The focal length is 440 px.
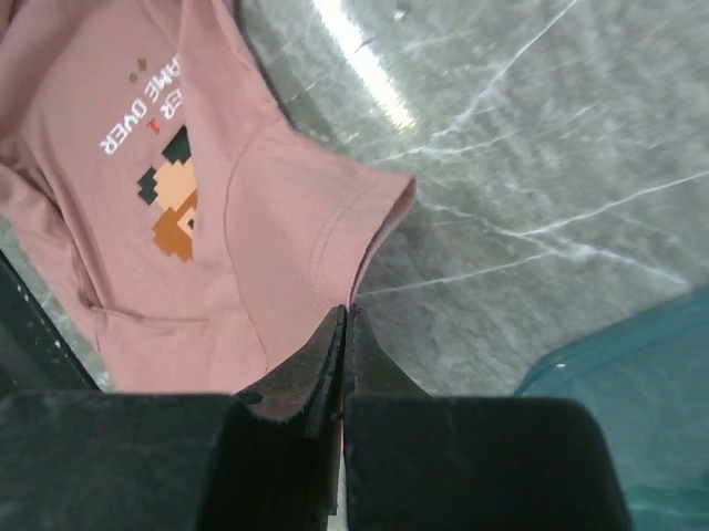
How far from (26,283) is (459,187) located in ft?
1.334

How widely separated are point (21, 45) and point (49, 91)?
0.041 meters

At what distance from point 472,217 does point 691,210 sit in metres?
0.163

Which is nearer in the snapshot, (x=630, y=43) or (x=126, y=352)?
(x=630, y=43)

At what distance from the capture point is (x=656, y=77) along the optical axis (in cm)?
31.5

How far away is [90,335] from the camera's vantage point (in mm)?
393

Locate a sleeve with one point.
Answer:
(360, 233)

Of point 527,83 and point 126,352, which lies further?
point 126,352

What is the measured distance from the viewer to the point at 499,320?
0.355 metres

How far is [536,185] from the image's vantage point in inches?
13.25

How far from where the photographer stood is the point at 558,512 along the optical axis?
29mm

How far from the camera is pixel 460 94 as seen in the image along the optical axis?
33.4 centimetres

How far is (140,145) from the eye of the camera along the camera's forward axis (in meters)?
0.372

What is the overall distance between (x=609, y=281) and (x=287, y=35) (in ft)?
1.050

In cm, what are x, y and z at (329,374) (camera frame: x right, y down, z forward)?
(-0.7, 2.3, 9.0)

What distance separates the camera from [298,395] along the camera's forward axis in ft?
0.249

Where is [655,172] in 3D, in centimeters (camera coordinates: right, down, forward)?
(22.0, -6.9, 32.4)

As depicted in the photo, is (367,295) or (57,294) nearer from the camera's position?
(367,295)
